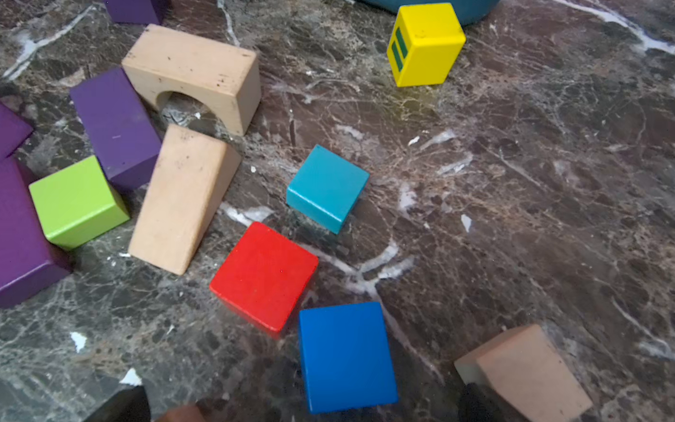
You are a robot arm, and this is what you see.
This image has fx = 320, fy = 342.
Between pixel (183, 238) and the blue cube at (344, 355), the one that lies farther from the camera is pixel (183, 238).
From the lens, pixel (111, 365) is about 11.8 centimetres away.
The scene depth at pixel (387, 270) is 15.2 centimetres.
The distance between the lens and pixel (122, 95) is 15.5 centimetres.
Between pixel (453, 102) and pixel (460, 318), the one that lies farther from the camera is pixel (453, 102).
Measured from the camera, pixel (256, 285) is 11.0 centimetres away.
